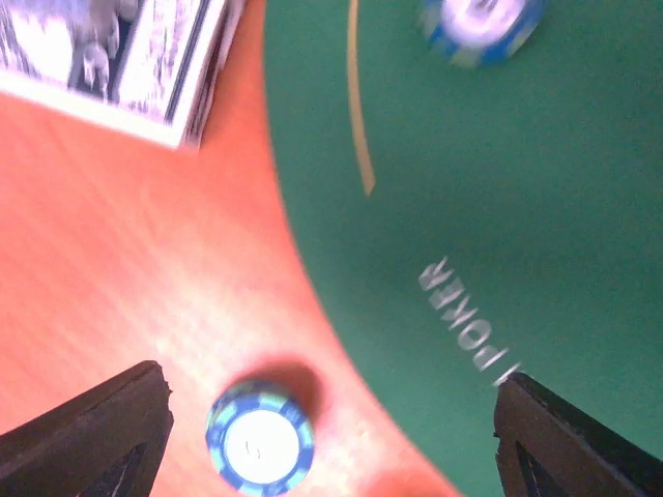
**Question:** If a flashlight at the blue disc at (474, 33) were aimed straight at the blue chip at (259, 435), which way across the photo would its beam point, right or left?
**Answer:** Left.

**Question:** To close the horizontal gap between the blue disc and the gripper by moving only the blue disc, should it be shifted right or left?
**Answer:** Left.

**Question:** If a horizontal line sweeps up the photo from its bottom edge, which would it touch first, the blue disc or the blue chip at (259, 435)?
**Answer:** The blue chip.

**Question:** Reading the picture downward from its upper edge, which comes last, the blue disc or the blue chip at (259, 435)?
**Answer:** The blue chip.

